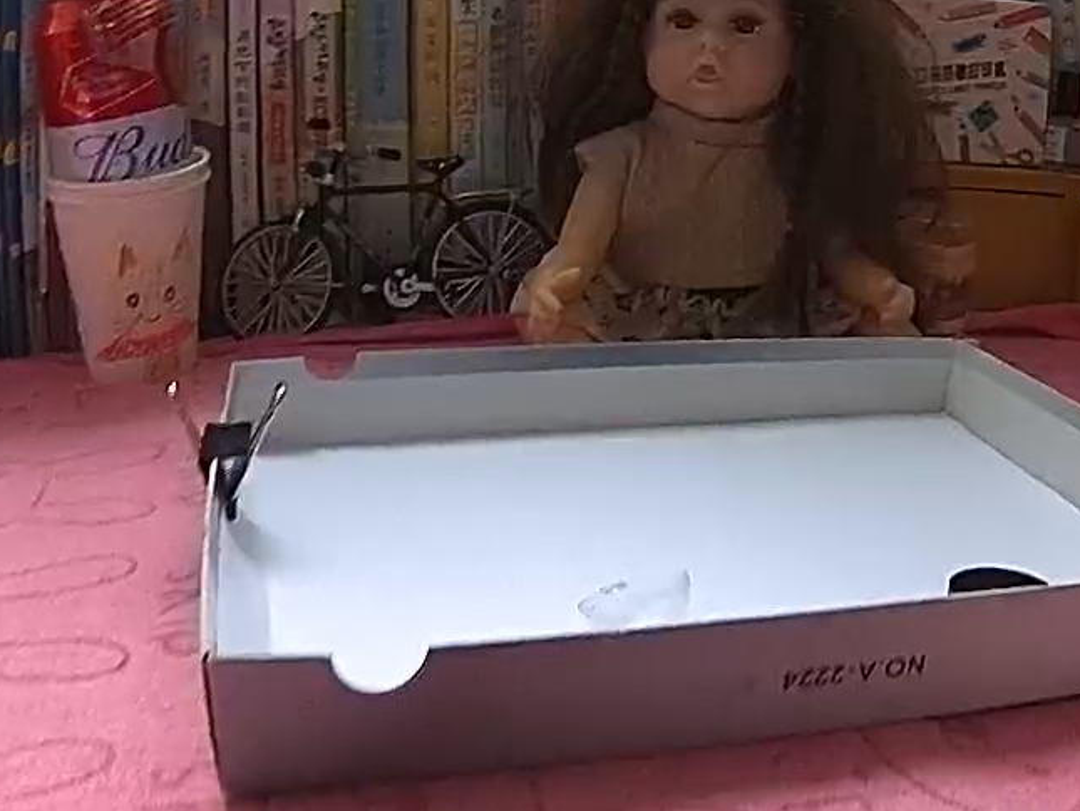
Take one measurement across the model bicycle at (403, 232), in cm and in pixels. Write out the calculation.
Real span ≈ 15.7 cm
Edges: (231, 249), (535, 220)
Span in the image = √((535 - 231)² + (249 - 220)²) = 305 px
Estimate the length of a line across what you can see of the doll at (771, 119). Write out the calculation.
Real span ≈ 18.2 cm
Edges: (541, 124), (926, 117)
Span in the image = √((926 - 541)² + (124 - 117)²) = 385 px
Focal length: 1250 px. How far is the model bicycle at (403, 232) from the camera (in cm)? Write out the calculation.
Depth = focal length · real span / span in the image = 1250 · 15.7 / 305 = 64.3 cm
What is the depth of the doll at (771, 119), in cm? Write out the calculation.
Depth = focal length · real span / span in the image = 1250 · 18.2 / 385 = 59.1 cm
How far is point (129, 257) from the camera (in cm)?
49.8
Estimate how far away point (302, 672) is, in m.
0.251
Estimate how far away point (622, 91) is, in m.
0.553
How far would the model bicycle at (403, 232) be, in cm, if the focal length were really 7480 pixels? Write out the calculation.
Depth = focal length · real span / span in the image = 7480 · 15.7 / 305 = 385.0 cm
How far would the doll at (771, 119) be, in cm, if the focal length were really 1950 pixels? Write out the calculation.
Depth = focal length · real span / span in the image = 1950 · 18.2 / 385 = 92.2 cm
